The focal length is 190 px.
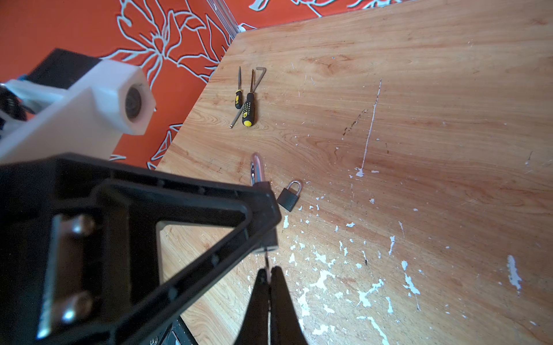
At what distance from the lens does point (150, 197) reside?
0.075 m

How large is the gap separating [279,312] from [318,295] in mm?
240

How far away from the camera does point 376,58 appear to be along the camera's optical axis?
1.226ft

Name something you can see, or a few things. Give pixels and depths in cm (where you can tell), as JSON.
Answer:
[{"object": "thin key", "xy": [266, 258]}, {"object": "hex key", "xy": [257, 82], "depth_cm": 52.6}]

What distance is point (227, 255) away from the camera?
72 millimetres

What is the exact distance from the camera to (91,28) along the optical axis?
471 mm

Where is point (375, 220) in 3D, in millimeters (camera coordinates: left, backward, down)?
(-146, -268, 69)

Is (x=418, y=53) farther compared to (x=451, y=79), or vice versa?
(x=418, y=53)

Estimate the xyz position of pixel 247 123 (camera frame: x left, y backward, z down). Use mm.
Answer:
(54, -455, -96)

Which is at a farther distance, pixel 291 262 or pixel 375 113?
pixel 375 113

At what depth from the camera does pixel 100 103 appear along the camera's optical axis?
10.2cm

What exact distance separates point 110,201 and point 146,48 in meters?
0.669

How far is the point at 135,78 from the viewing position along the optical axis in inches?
4.42

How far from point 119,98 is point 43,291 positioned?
0.285 ft

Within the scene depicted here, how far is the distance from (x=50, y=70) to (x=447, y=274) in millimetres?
367

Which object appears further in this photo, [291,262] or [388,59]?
[388,59]

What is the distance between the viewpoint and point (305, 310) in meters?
0.265

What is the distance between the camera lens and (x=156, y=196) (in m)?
0.074
